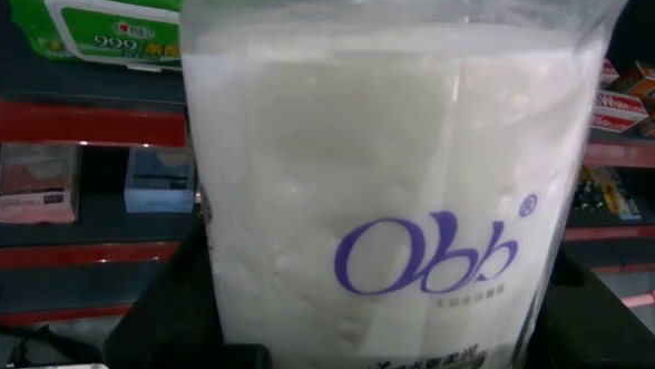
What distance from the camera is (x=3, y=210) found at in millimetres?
615

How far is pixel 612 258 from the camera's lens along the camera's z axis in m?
1.444

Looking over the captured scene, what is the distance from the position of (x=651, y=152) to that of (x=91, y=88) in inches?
29.83

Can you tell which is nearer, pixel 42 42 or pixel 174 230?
pixel 42 42

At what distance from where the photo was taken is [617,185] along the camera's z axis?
1.089 metres

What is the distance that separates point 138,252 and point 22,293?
490 millimetres

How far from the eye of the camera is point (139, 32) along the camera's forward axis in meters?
0.303

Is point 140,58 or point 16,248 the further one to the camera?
point 16,248

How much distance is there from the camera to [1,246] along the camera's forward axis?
61.3cm

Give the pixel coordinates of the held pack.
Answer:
[390, 187]

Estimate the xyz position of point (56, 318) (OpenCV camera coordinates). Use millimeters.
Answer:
(-701, 346, 945)

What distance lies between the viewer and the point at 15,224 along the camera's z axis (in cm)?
62.7

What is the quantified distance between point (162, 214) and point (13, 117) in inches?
16.09

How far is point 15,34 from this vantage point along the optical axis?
33.9 centimetres

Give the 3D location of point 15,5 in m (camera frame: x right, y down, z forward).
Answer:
(-0.236, -0.136, 0.280)

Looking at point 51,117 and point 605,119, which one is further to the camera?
point 605,119

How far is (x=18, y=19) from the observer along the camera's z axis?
29.7cm

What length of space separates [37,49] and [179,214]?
427 millimetres
